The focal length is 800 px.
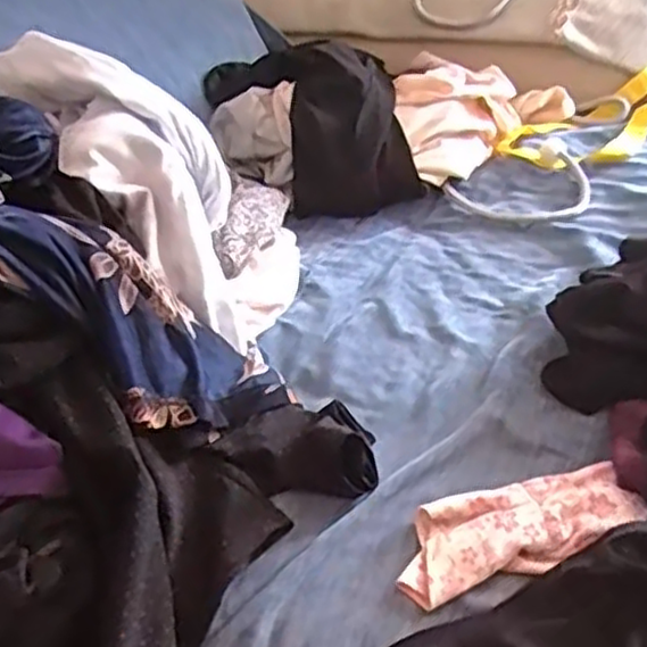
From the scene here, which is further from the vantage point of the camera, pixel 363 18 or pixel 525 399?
pixel 363 18

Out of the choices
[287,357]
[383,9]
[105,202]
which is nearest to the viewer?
[105,202]

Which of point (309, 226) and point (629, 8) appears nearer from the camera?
point (309, 226)

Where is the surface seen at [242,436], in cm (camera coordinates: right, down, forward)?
(-5.4, 7.5, 54.0)

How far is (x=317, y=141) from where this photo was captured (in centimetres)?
81.5

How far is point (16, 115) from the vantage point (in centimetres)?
55.2

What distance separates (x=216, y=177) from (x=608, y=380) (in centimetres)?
33.6

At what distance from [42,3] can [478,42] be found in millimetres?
494

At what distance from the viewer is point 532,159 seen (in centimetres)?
84.3

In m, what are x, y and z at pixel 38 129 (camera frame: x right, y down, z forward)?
(-0.194, -0.132, 0.550)

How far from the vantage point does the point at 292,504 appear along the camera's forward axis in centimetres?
51.8

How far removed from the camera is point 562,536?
46.1cm

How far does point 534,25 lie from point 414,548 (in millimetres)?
702

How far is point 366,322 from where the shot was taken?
67.0cm

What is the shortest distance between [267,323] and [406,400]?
0.468ft

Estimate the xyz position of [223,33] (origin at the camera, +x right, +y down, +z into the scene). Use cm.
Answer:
(-11.5, -33.4, 92.5)

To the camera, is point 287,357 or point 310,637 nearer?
point 310,637

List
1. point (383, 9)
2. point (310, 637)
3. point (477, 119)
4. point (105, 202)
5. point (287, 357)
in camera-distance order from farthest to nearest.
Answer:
point (383, 9) > point (477, 119) > point (287, 357) > point (105, 202) > point (310, 637)

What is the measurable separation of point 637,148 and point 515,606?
1.887ft

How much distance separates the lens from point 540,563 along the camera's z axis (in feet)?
1.483

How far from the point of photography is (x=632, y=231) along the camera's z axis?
0.721 meters

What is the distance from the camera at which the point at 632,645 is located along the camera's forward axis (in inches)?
13.95

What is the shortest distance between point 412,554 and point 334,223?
0.403 m
